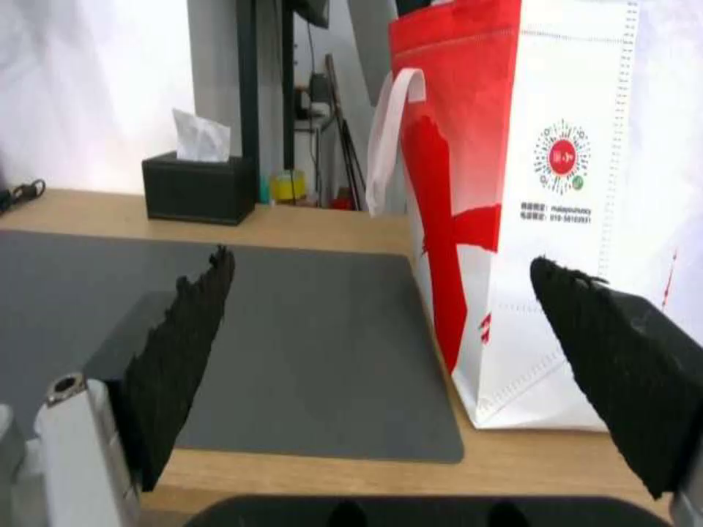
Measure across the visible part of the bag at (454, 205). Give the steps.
Physical span ≈ 22.5 cm
Edges: (366, 198), (617, 219)
Span in the image = sqrt((617 - 366)^2 + (219 - 198)^2) = 252 px
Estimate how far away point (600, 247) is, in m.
0.292
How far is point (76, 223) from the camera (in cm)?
72.3
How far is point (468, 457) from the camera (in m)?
0.319
